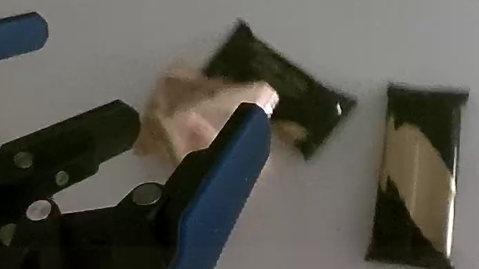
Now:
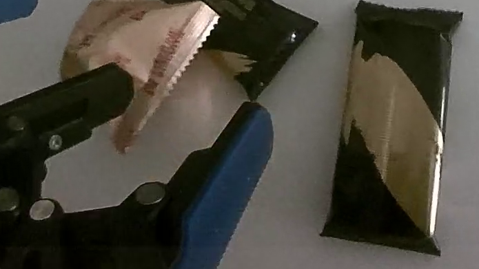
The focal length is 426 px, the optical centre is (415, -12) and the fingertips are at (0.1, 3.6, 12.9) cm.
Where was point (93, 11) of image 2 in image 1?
[166, 86]
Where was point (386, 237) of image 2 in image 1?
[414, 260]
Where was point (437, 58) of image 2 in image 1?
[450, 126]
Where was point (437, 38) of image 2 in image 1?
[449, 110]
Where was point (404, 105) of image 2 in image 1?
[426, 161]
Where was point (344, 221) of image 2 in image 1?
[381, 249]
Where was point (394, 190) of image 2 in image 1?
[420, 224]
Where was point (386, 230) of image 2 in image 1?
[414, 255]
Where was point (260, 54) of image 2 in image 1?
[313, 124]
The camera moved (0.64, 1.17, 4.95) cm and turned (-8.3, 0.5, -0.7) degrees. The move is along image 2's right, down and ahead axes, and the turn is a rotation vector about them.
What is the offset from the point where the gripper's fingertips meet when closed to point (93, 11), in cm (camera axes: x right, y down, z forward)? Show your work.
Match in image 1: (166, 86)
Lens distortion: too large to triangulate
Depth by eye ~ 14.1 cm
Right of the camera ~ -13.5 cm
Down from the camera ~ 1.0 cm
From the fingertips = (right, down, depth) - fingertips = (-13.5, 1.0, 14.1) - (0.1, 3.6, 12.9) = (-13.6, -2.6, 1.2) cm
Would closing now pinch that exact spot? no
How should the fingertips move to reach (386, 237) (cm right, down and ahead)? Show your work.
Match in image 1: (414, 260)
Lens distortion: too large to triangulate
Depth by eye ~ 12.0 cm
Right of the camera ~ -0.9 cm
Down from the camera ~ 8.0 cm
From the fingertips = (right, down, depth) - fingertips = (-0.9, 8.0, 12.0) - (0.1, 3.6, 12.9) = (-1.0, 4.4, -0.9) cm
Would closing now pinch that exact spot? no
